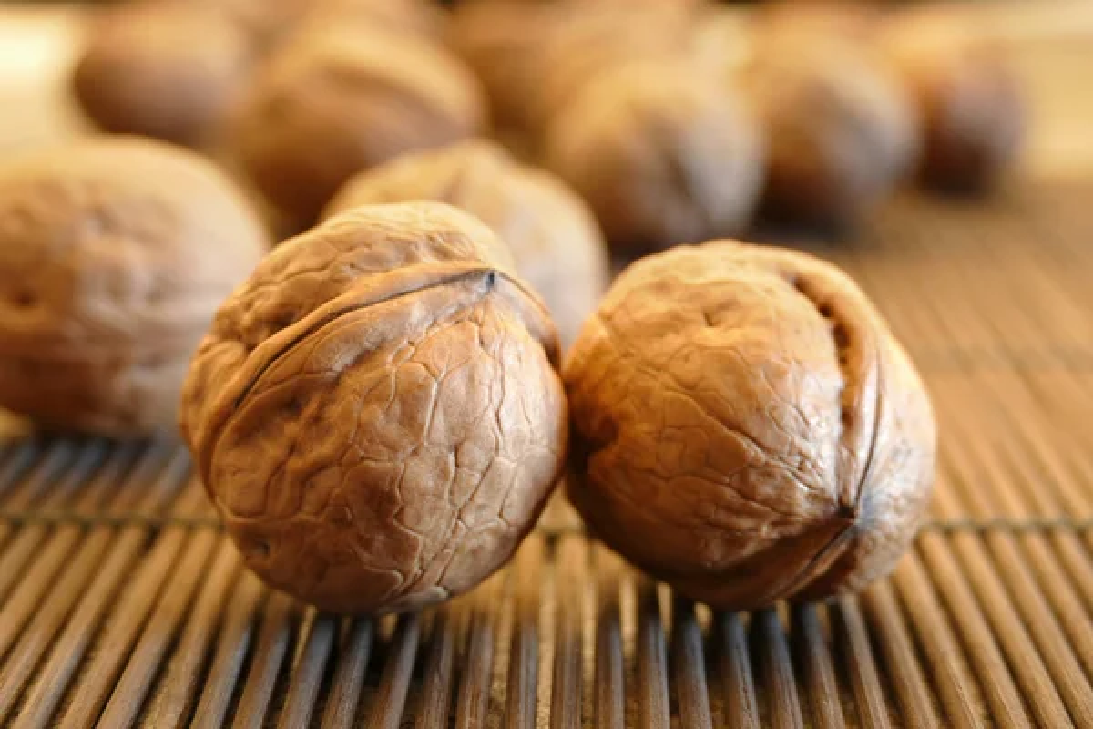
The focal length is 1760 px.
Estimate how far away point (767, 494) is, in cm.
15.2
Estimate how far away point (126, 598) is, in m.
0.169
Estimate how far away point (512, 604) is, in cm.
16.8
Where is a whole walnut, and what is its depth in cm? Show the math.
Pixel: (379, 410)
Opposite edges: (328, 607), (430, 203)
Span in the image = √((430 − 328)² + (607 − 203)²) = 417 px
Real span ≈ 3.6 cm
Depth = focal length × real span / span in the image = 1760 × 3.6 / 417 = 15.2 cm
